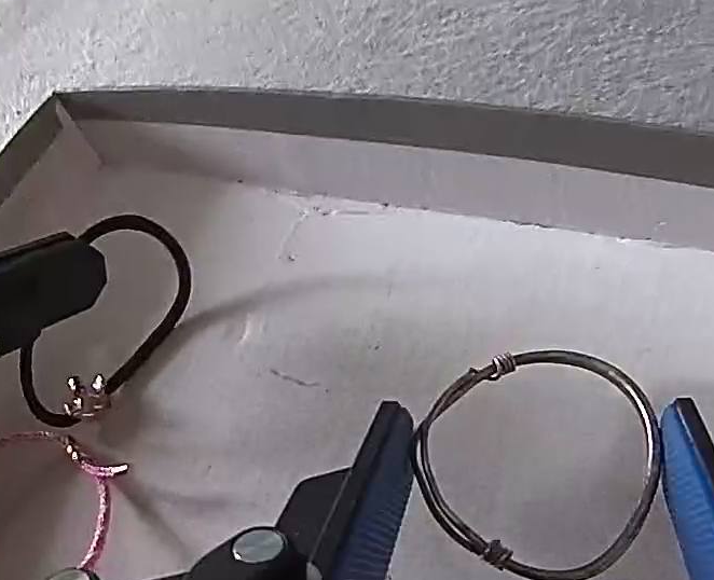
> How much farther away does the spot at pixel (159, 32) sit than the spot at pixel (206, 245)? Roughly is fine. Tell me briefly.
The gap is 4 inches.
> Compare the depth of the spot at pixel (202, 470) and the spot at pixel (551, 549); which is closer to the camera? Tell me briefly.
It's the spot at pixel (551, 549).
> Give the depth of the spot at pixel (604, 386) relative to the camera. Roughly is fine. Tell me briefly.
About 5 inches.
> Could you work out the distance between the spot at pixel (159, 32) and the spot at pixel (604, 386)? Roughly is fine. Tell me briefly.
Around 10 inches.
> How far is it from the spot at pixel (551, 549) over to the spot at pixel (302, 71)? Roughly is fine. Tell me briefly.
They're about 7 inches apart.
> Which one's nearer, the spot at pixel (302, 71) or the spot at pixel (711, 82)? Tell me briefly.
The spot at pixel (711, 82) is nearer.
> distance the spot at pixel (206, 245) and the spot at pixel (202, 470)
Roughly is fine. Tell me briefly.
That's roughly 3 inches.
